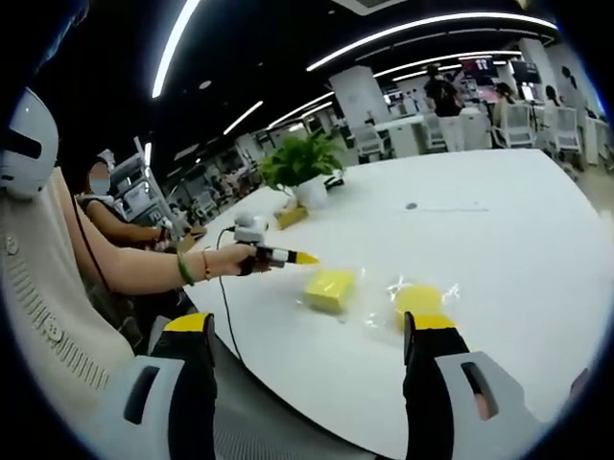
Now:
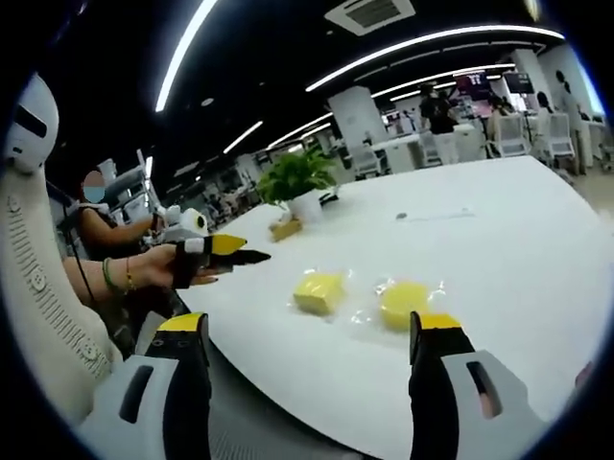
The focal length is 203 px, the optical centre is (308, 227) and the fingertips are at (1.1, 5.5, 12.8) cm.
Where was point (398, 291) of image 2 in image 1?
[413, 294]
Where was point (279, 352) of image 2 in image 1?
[293, 353]
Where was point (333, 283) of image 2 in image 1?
[346, 281]
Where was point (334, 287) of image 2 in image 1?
[347, 287]
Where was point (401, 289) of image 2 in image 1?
[416, 291]
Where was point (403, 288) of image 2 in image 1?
[418, 290]
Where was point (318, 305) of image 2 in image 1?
[330, 304]
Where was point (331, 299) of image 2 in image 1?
[344, 299]
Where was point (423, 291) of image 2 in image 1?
[437, 294]
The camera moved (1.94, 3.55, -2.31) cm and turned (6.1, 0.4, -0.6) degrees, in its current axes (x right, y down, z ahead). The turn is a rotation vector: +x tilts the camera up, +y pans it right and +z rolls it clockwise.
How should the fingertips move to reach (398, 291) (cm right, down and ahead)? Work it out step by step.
Same point in image 1: (413, 294)
Lens distortion: too large to triangulate
Depth by eye ≈ 28.9 cm
Right of the camera ≈ 14.3 cm
Down from the camera ≈ 10.3 cm
Offset = (right, down, depth) − fingertips = (14.3, 10.3, 28.9) − (1.1, 5.5, 12.8) = (13.2, 4.8, 16.1) cm
Between the fingers? no
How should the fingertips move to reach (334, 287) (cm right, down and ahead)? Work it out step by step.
Same point in image 1: (347, 287)
Lens distortion: small
Corrected for the turn = (347, 287) rotated by (-6.1, -0.4, 0.6) degrees = (346, 312)
Parallax in y = 312 − 287 = 25 px
Pixels from centre = 312 − 227 = 85 px
Depth = (focal length × move down − pixels from centre × move ahead) ÷ parallax = (203 × 3.55 − 85 × (-2.31)) ÷ 25 = (720.65 − (-196.35)) ÷ 25 = 917 ÷ 25 = 36.7 cm
Right of the camera ≈ 4.8 cm
Down from the camera ≈ 11.5 cm
Offset = (right, down, depth) − fingertips = (4.8, 11.5, 36.7) − (1.1, 5.5, 12.8) = (3.7, 6.0, 23.9) cm
Between the fingers? no
